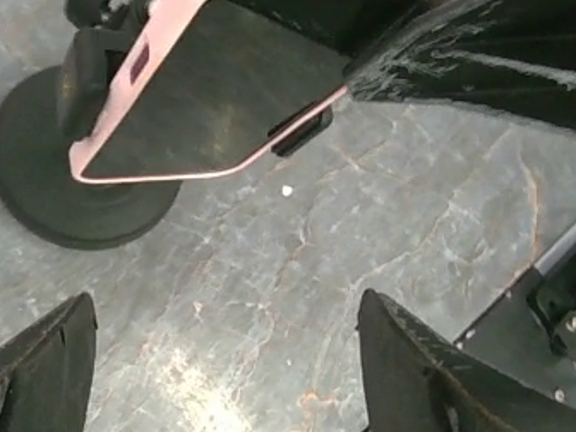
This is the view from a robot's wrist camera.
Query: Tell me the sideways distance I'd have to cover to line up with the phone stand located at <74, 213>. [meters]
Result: left: 0.087 m
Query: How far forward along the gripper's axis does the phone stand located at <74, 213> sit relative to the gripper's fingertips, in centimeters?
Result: approx. 16.3 cm
